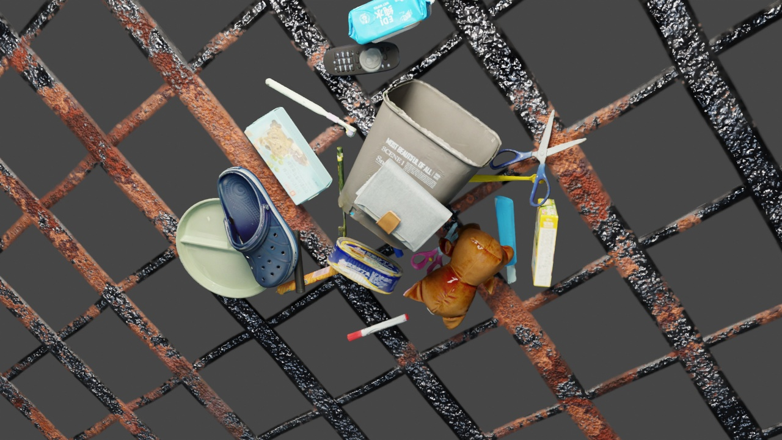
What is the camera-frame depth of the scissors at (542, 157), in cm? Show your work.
Edge pixels: (586, 139), (529, 202)
True span parallel to the image plane ≈ 14.9 cm
Span in pixels = √((586 − 529)² + (202 − 139)²) = 85 px
Focal length ≈ 560 px
Depth = focal length × true span / span in pixels = 560 × 14.9 / 85 = 98.2 cm
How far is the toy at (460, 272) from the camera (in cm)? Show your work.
Edge pixels: (487, 233), (432, 314)
True span parallel to the image plane ≈ 18.5 cm
Span in pixels = √((487 − 432)² + (314 − 233)²) = 98 px
Depth = focal length × true span / span in pixels = 560 × 18.5 / 98 = 105.7 cm
